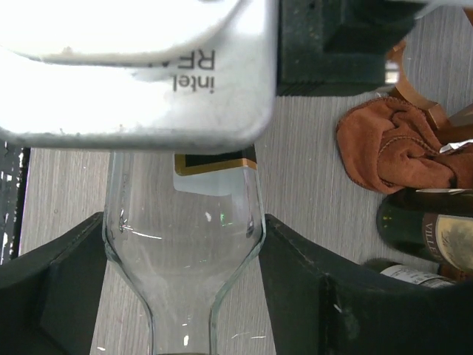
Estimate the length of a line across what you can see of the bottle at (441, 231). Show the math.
True size ≈ 6.8 cm
Edge pixels: (441, 189), (441, 262)
Size in the image = 262 - 189 = 73 px
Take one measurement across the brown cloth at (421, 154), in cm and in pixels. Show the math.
True size ≈ 8.0 cm
Edge pixels: (421, 111), (421, 188)
Size in the image = 188 - 111 = 77 px
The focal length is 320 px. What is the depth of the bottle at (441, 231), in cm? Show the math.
Distance from the camera = focal length * true size / size in the image = 320 * 6.8 / 73 = 29.8 cm
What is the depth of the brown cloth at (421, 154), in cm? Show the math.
Distance from the camera = focal length * true size / size in the image = 320 * 8.0 / 77 = 33.2 cm
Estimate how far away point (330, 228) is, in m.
0.36
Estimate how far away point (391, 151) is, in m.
0.33
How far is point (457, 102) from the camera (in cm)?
37.4
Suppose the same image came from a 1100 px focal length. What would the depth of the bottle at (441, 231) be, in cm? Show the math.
Distance from the camera = focal length * true size / size in the image = 1100 * 6.8 / 73 = 102.5 cm
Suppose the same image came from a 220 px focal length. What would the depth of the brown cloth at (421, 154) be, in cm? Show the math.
Distance from the camera = focal length * true size / size in the image = 220 * 8.0 / 77 = 22.9 cm
